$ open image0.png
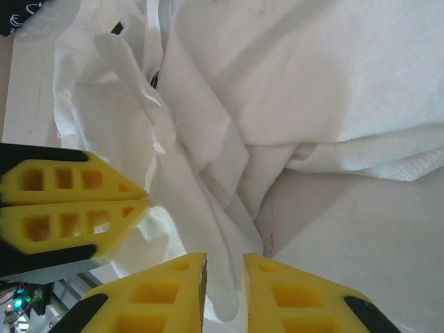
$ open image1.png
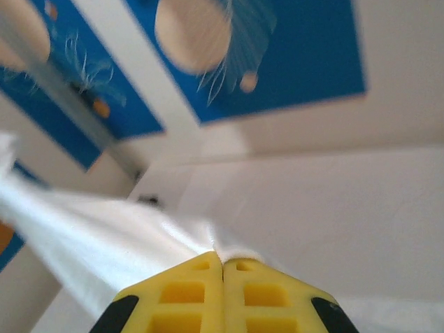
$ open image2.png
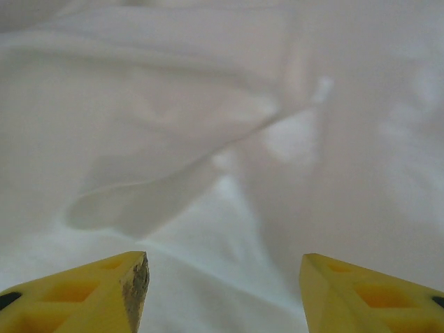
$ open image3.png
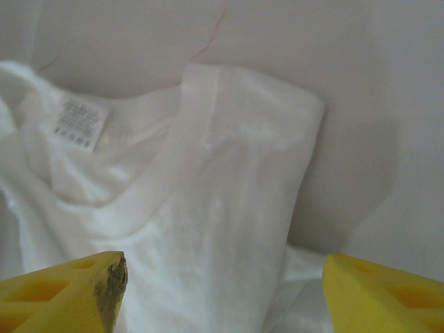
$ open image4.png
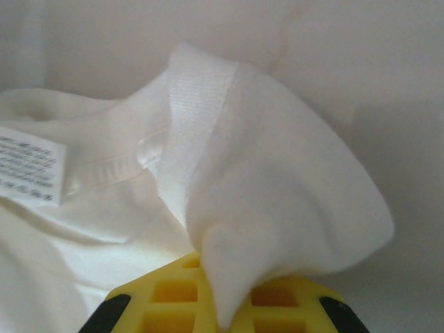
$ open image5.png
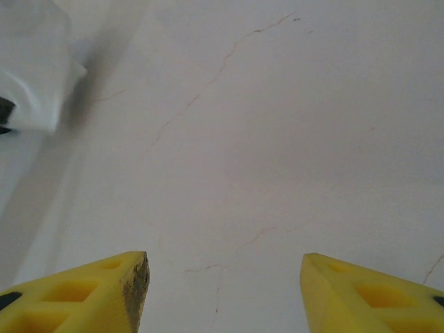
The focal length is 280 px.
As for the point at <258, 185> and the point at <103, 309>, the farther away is the point at <258, 185>.
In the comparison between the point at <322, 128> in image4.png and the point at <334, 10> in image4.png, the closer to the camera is the point at <322, 128> in image4.png.
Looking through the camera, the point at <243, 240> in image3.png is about 13.3 cm away.
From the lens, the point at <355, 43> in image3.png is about 12.5 cm away.
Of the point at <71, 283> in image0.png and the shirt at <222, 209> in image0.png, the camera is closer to the shirt at <222, 209> in image0.png.
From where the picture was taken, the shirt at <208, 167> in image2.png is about 14.9 cm away.
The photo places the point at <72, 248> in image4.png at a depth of 12.2 cm.
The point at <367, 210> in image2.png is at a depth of 14.5 cm.
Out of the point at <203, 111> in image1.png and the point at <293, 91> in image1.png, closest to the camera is the point at <293, 91> in image1.png.
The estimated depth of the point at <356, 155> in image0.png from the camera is 12.9 cm.
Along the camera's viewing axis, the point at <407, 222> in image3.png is 12.1 cm out.
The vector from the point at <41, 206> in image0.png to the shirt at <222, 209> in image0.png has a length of 8.8 cm.
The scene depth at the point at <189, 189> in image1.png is 78.1 cm.
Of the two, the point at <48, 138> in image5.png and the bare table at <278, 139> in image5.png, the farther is the point at <48, 138> in image5.png.
